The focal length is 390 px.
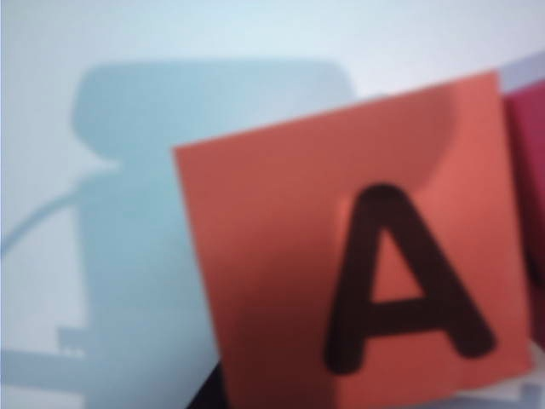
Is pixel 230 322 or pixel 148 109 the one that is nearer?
pixel 230 322

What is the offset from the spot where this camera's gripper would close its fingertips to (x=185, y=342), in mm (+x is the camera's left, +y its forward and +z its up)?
(21, 31, -6)

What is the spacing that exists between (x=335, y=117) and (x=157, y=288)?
94mm

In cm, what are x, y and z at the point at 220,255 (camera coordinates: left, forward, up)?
(0.9, 5.8, -0.7)

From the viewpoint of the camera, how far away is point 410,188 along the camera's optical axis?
0.05m

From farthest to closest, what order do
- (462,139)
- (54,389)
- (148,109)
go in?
(54,389) → (148,109) → (462,139)

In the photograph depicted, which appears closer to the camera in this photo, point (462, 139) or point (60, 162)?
point (462, 139)

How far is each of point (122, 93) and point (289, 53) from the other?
0.170ft

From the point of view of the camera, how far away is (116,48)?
116mm

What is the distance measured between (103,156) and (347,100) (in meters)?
0.08

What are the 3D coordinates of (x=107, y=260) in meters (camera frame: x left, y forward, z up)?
(0.056, 0.126, -0.018)

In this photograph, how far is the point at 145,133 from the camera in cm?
11.8

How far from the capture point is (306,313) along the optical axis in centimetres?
5.8

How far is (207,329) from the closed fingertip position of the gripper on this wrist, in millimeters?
32

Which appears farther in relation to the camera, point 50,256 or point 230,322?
point 50,256

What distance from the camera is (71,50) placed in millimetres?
118

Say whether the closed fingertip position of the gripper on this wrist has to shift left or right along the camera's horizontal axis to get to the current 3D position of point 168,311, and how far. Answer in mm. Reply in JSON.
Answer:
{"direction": "left", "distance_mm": 27}

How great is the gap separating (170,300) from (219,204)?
3.11 inches

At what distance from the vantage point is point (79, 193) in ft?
0.41

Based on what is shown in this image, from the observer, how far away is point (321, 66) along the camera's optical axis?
0.11 metres

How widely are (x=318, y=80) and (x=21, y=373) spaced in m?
0.14

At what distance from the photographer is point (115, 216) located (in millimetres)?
123

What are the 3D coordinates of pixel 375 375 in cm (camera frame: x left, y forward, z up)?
(-1.4, 5.9, -2.6)

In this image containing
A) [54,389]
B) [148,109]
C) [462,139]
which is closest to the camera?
[462,139]

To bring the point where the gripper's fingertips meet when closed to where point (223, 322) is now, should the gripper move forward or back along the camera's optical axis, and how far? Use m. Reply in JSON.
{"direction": "back", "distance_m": 0.035}

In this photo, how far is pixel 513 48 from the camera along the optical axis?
98mm

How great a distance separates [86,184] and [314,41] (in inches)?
3.25
